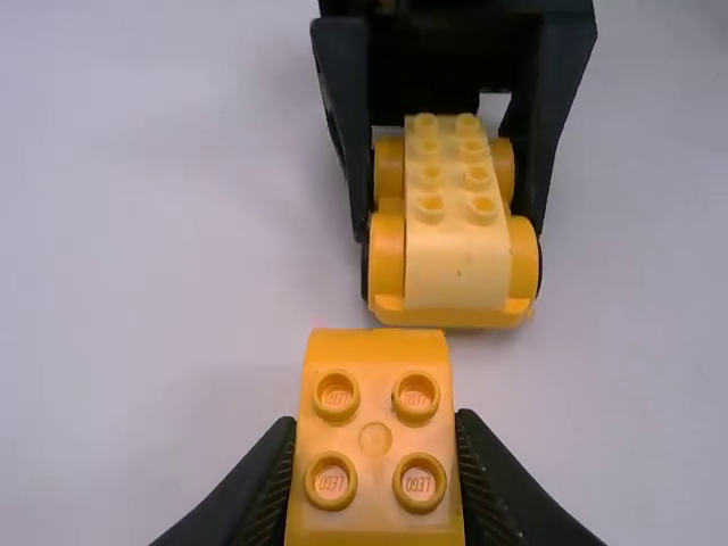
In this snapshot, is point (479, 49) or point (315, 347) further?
point (479, 49)

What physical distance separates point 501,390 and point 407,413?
7.5 cm

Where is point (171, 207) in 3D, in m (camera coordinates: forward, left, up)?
(0.211, 0.097, 0.033)

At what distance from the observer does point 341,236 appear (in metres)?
0.197

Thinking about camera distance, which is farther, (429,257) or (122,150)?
(122,150)

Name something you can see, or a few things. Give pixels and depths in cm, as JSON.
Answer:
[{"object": "yellow block", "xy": [375, 438], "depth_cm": 8.6}]

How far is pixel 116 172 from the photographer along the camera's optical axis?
0.229 metres

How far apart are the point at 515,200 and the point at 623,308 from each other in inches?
2.33

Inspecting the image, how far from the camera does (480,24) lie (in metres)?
0.166

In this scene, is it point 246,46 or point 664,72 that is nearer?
point 664,72

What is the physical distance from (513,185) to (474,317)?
57mm

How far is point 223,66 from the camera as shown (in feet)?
0.981

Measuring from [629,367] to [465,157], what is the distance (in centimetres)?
9.5

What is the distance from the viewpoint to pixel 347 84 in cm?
15.9

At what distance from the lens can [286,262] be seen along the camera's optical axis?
18.8cm

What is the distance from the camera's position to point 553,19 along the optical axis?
0.158 m

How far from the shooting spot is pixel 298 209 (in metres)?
0.209

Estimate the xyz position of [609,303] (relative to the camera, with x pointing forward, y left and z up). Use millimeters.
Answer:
(172, -92, -10)
